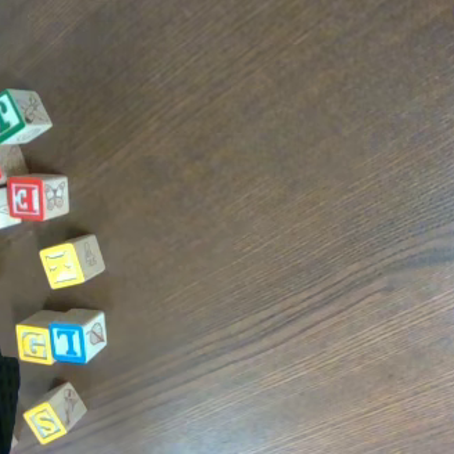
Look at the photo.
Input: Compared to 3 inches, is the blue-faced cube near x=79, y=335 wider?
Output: no
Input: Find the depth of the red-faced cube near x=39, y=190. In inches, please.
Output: 12.6 inches
